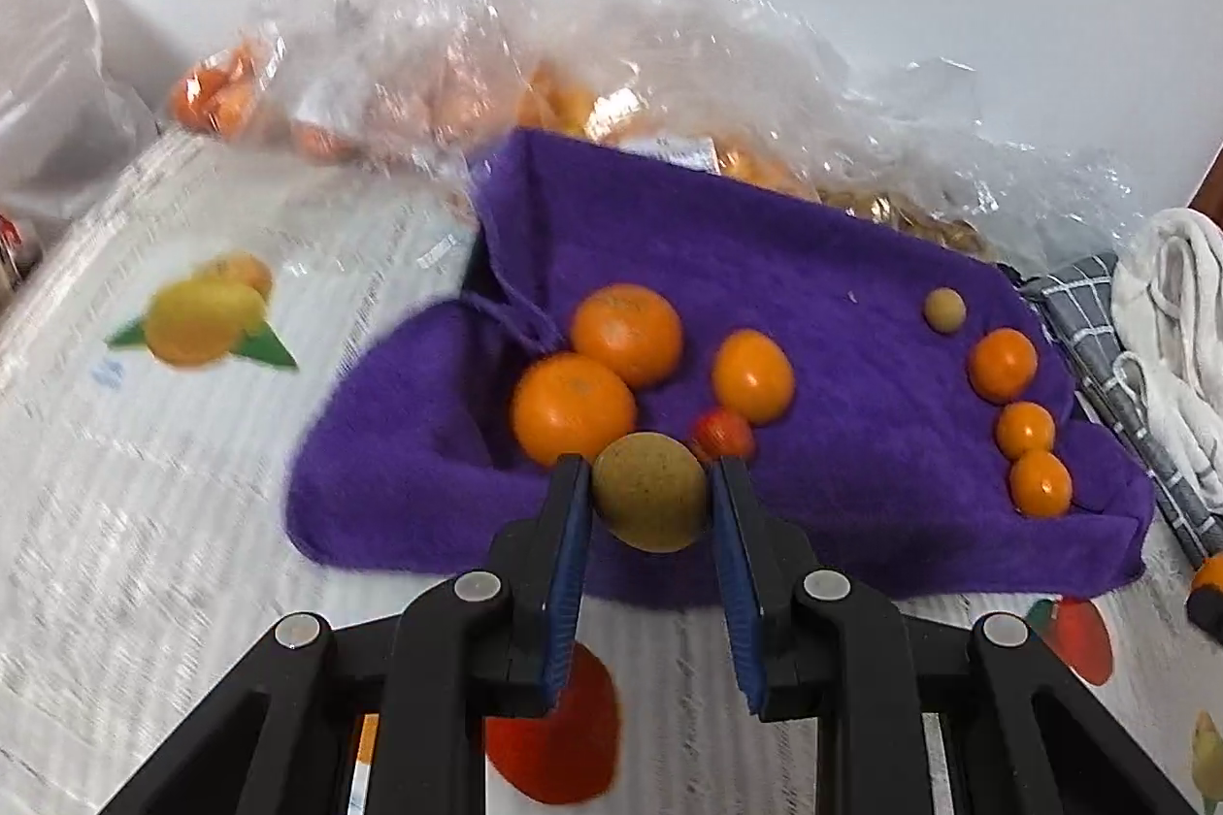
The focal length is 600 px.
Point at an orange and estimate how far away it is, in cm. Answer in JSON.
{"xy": [574, 403], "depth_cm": 18.4}
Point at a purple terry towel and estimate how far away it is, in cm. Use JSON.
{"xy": [887, 464], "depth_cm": 24.4}
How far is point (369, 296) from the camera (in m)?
0.230
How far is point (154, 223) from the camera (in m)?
0.213
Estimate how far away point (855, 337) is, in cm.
30.7
